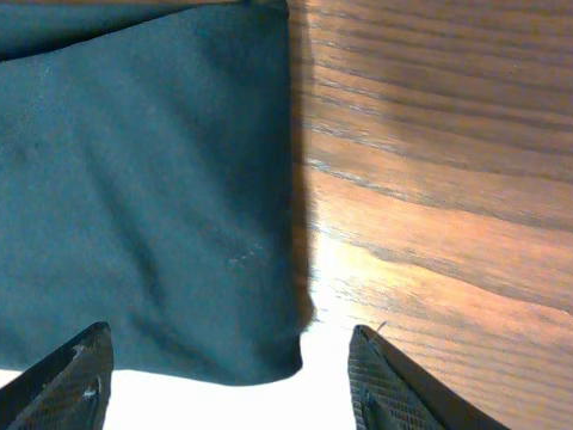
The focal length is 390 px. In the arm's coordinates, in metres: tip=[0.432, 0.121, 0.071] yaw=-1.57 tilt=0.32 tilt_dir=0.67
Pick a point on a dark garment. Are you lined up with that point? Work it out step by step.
Dark garment: pixel (72, 139)
Spot straight below the gripper: (267, 262)
Error right in the picture ≈ -0.091 m
Error up in the picture ≈ 0.053 m
Picture right, in the arm's axes = (cos(yaw), sin(yaw)) = (cos(-1.57), sin(-1.57)) = (0.001, -1.000)
Picture up, in the arm's axes = (-sin(yaw), cos(yaw)) = (1.000, 0.001)
Move = error right × picture right + error up × picture up = -0.091 × (0.001, -1.000) + 0.053 × (1.000, 0.001) = (0.053, 0.091) m
Goal = tip + move = (0.432, 0.121) + (0.053, 0.091) = (0.485, 0.212) m
Length of the move = √(0.053² + 0.091²) = 0.105 m
Lined up (within 0.02 m)? 0.105 ≥ 0.02, so no
